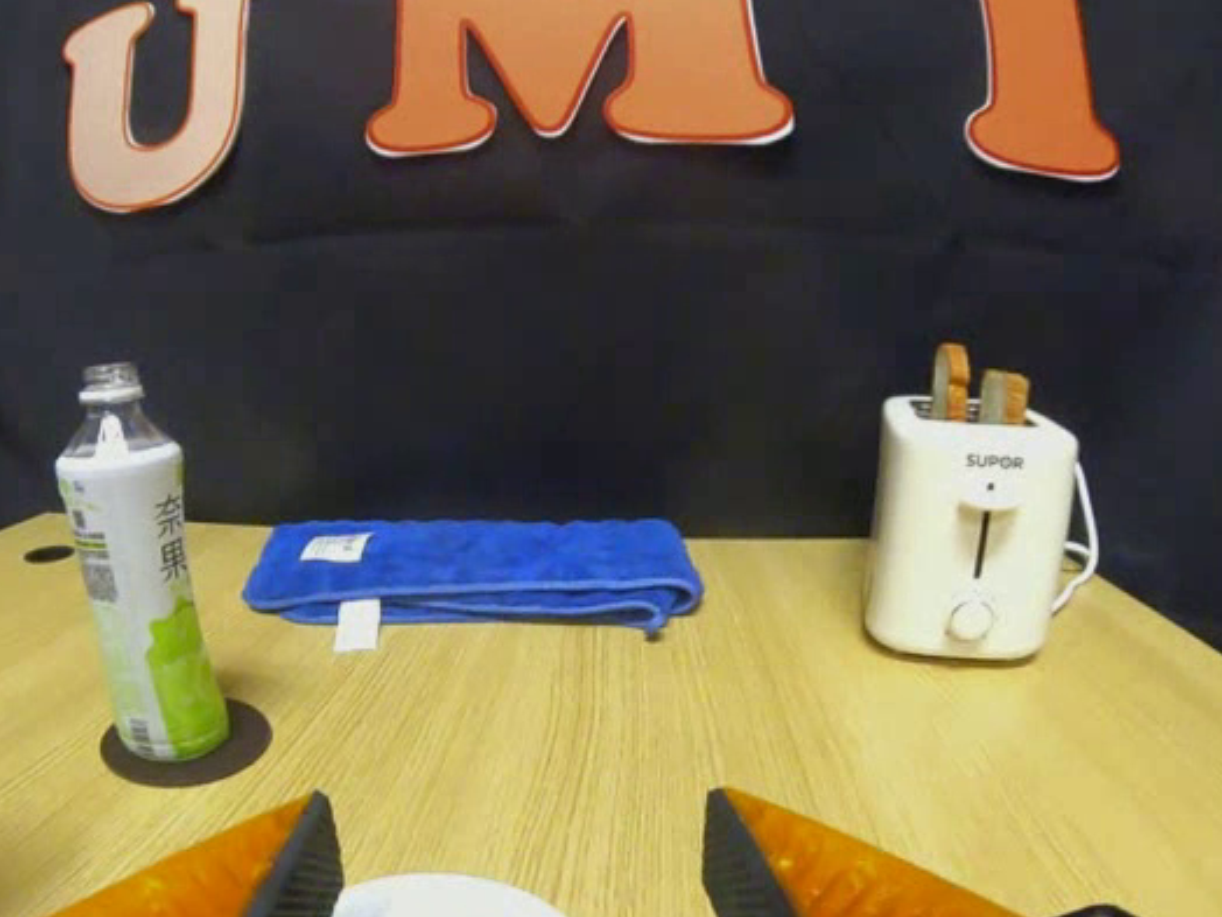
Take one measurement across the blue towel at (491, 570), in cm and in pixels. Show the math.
Real size: about 35.5 cm
Edge pixels: (258, 563), (699, 577)
Apparent size = sqrt((699 - 258)^2 + (577 - 563)^2) = 441 px
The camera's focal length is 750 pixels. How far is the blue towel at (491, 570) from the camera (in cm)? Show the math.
Distance from the camera = focal length * real size / apparent size = 750 * 35.5 / 441 = 60.4 cm
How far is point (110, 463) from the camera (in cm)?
27.6
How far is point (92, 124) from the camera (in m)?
0.697
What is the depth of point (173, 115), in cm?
67.4
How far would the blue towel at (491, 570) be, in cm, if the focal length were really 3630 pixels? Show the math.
Distance from the camera = focal length * real size / apparent size = 3630 * 35.5 / 441 = 292.2 cm
